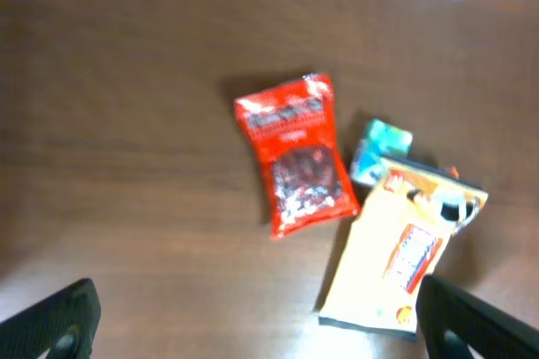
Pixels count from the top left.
**Question:** What is the forward (approach-axis) distance from the jaw tips to the green packet near (x=386, y=140)? Give it in cm.
**Answer:** 29.5cm

**Question:** Would the gripper still be short of the crinkled red packet near (x=284, y=115) after advancing 10cm in the direction it points? Reply YES or NO.
**Answer:** YES

**Question:** How far past the fingertips, in the pointing direction, is the yellow packet near (x=422, y=204)? Give it in cm.
**Answer:** 24.2cm

**Question:** Where's the yellow packet near (x=422, y=204) relative to the claw, left or right?
**Answer:** right

